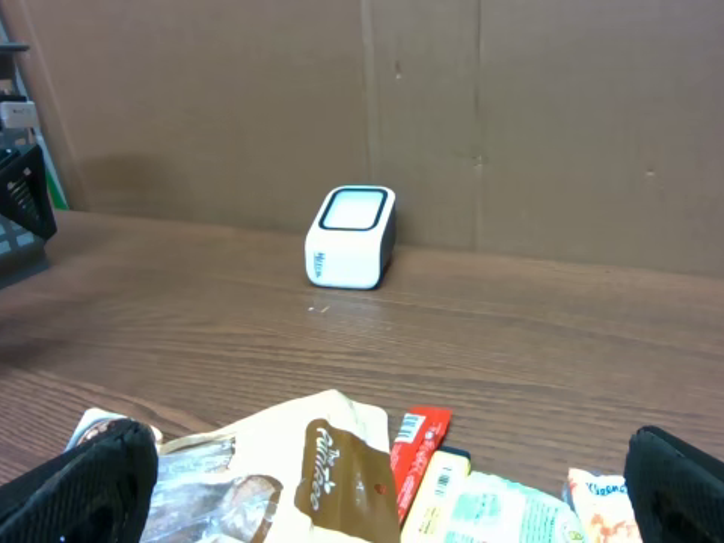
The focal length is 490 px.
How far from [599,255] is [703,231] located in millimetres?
110

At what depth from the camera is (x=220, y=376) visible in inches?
17.14

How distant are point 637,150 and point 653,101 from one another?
0.167 feet

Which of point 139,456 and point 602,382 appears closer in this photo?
point 139,456

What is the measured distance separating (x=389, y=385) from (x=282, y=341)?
0.127 metres

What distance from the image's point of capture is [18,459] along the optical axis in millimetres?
365

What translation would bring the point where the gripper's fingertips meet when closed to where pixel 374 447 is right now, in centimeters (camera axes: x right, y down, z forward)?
(0.3, 8.0, 22.5)

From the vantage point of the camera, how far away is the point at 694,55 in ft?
1.480

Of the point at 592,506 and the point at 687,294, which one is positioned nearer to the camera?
the point at 592,506

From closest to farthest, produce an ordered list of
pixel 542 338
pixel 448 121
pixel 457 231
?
pixel 542 338
pixel 448 121
pixel 457 231

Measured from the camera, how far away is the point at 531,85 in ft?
1.735

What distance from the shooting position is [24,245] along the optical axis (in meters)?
0.657

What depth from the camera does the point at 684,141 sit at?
48.4 centimetres

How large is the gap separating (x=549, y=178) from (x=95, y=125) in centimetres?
76.9

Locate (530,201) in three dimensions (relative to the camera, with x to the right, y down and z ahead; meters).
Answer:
(0.205, -0.085, 0.582)

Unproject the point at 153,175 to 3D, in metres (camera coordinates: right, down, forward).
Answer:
(-0.358, -0.165, 0.865)

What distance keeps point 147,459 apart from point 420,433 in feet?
0.869

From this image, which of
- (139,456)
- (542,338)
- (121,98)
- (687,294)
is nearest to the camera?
(139,456)

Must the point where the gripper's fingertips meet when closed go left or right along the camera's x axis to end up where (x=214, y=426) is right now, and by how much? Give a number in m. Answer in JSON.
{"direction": "left", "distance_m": 0.117}

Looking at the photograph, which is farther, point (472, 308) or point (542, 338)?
point (472, 308)

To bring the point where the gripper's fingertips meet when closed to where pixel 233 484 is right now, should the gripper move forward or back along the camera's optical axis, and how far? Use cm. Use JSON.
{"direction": "forward", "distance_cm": 18.9}

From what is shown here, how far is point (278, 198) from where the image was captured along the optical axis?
75.7 cm

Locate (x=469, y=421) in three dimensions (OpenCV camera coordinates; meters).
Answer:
(0.080, 0.110, 0.356)

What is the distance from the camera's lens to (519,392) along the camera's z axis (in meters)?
0.380

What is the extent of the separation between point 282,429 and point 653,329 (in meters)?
0.351

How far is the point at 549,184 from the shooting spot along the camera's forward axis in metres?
0.564

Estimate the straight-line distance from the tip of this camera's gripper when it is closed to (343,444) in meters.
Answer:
0.220
